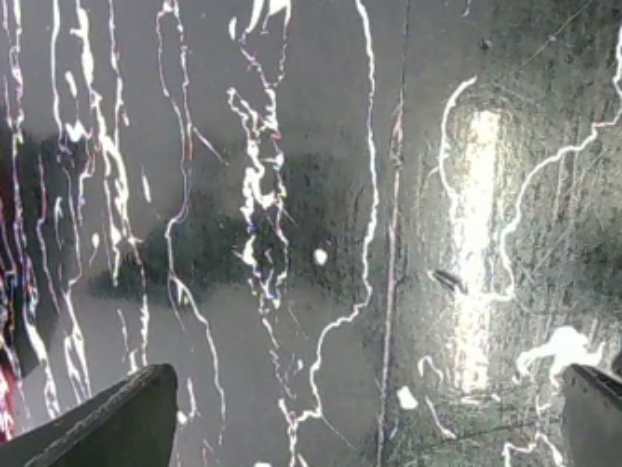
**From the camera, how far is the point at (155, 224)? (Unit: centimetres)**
29.1 cm.

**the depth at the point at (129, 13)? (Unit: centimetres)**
27.7 cm.

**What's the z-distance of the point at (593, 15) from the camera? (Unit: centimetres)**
14.1 cm.

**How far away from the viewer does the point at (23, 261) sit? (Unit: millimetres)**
416 mm.

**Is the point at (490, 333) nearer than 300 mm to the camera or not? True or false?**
True.

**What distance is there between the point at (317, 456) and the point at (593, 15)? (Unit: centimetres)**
15.9 cm.

